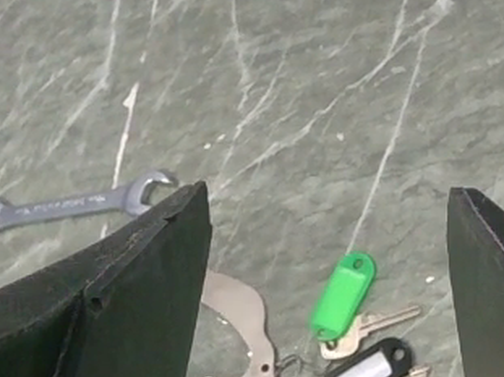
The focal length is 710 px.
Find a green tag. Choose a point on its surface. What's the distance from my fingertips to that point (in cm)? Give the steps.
Where the fingertips would meet: pixel (329, 203), depth ≈ 14.9 cm
Green tag: pixel (355, 271), depth ≈ 36.1 cm
Forward = object depth - fingertip depth = 36.1 - 14.9 = 21.2 cm
Right of the fingertips ≈ 0.5 cm
Down from the fingertips ≈ 6.2 cm
Straight-line distance = sqrt(forward^2 + right^2 + down^2) = sqrt(21.2^2 + 0.5^2 + 6.2^2) = 22.1 cm
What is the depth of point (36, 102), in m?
0.544
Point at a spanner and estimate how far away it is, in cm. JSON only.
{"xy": [2, 216], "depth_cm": 48.4}
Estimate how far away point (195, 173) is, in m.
0.442
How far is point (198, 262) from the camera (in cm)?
13.8
